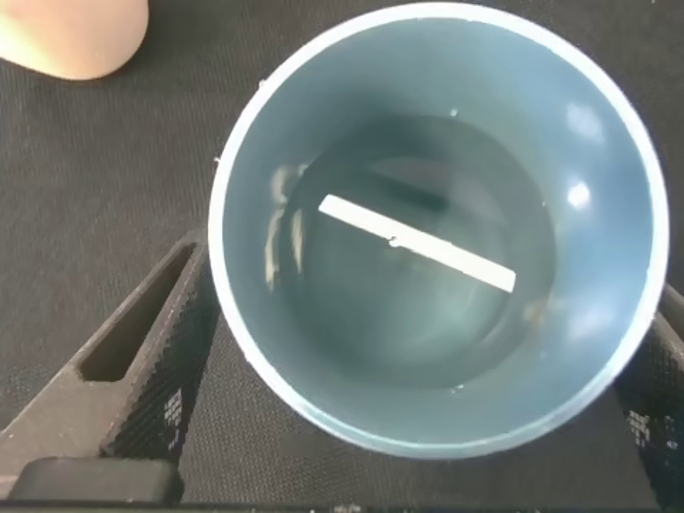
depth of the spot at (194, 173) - 18.1 cm
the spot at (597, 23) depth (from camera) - 17.8 cm
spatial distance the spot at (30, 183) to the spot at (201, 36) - 8.8 cm
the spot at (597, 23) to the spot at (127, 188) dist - 19.6 cm
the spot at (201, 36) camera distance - 18.7 cm
